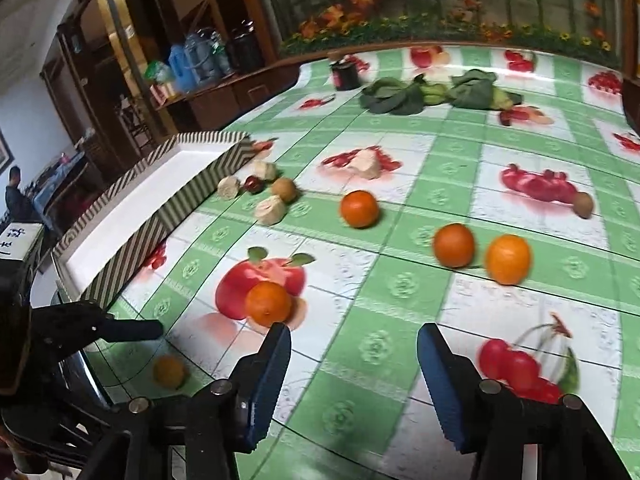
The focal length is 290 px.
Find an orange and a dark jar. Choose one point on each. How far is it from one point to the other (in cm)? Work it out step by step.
Orange: at (268, 304), depth ~ 18.8 cm
Dark jar: at (345, 73), depth ~ 52.5 cm
Difference in the image plane ~ 41.5 cm
Depth difference = 52.5 - 18.8 = 33.7 cm
Distance = sqrt(difference in the image plane**2 + depth difference**2) = sqrt(41.5**2 + 33.7**2) = 53.5 cm
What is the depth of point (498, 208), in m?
0.236
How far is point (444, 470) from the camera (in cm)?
11.7
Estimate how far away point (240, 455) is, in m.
0.139
